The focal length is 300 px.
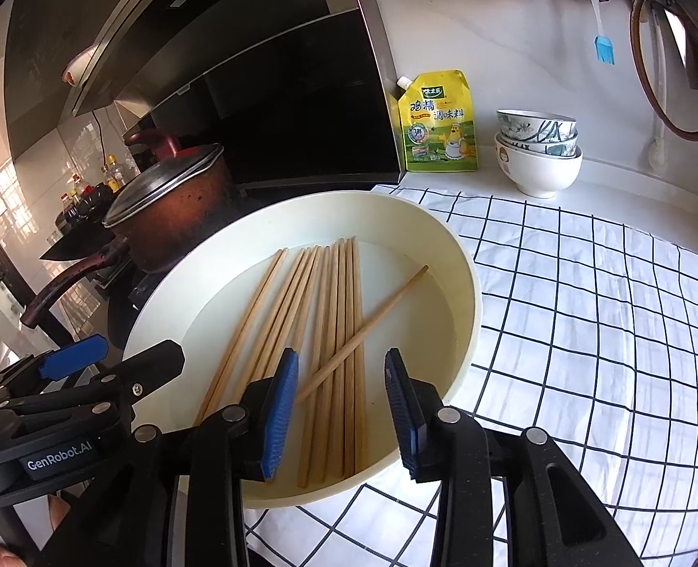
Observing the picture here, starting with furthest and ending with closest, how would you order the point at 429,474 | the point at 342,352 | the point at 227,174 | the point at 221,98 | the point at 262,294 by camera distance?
1. the point at 221,98
2. the point at 227,174
3. the point at 262,294
4. the point at 342,352
5. the point at 429,474

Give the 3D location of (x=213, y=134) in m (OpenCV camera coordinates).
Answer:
(-0.305, -0.340, 0.561)

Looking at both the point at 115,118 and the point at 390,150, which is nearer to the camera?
the point at 390,150

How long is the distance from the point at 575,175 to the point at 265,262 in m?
0.422

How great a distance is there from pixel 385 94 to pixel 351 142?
10.7cm

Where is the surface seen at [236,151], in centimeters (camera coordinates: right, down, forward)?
(-24.6, -29.2, 57.3)

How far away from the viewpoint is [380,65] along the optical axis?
34.8 cm

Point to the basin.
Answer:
(469,309)

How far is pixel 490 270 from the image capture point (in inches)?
10.86

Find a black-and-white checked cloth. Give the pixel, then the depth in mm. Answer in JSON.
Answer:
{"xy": [580, 323], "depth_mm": 203}

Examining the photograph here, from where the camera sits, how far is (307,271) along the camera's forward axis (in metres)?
0.297

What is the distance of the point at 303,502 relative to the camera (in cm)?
9.9

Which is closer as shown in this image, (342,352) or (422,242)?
(342,352)

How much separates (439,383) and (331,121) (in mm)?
433

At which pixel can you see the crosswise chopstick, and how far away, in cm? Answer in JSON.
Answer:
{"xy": [378, 318], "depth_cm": 23.5}

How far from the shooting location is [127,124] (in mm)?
652

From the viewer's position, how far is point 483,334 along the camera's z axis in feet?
0.749

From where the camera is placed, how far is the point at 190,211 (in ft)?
0.954

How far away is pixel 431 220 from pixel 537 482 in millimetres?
205

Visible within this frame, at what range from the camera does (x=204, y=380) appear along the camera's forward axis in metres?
0.230
